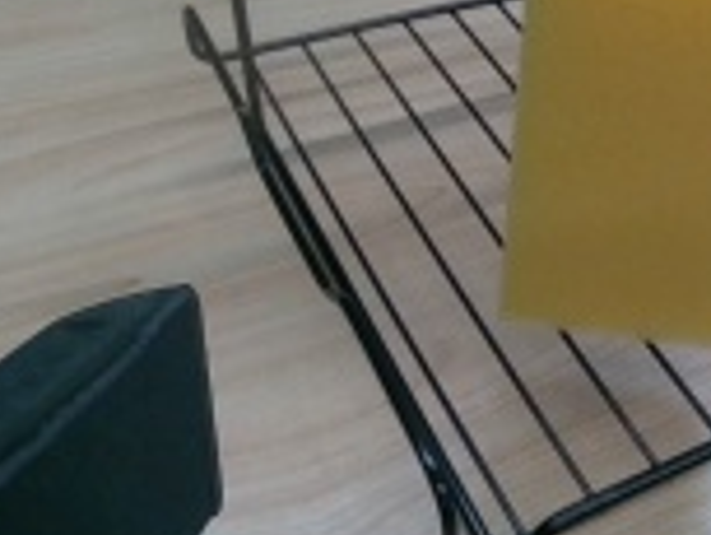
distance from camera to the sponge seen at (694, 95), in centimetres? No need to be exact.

19 centimetres

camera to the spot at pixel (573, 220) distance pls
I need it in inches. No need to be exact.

9 inches

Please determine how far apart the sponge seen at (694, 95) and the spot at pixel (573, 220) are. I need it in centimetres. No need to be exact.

4 centimetres

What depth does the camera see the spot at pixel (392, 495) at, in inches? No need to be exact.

10 inches

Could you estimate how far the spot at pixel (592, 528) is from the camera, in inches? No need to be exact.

10 inches

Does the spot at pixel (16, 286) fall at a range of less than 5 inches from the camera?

No

